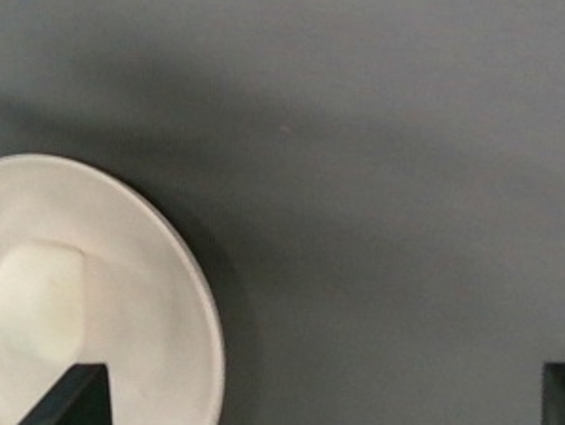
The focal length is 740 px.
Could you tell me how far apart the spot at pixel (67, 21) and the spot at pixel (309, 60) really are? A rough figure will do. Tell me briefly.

Around 138 mm, point to point.

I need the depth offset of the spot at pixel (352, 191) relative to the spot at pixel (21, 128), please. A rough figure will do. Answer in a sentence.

Depth difference is -68 mm.

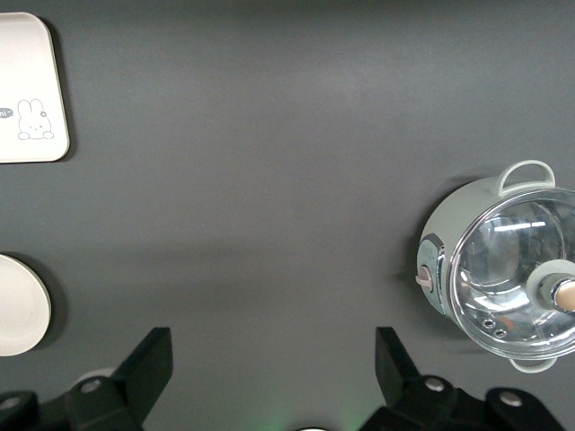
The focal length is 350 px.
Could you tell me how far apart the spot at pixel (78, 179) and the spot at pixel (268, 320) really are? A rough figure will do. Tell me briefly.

Around 409 mm, point to point.

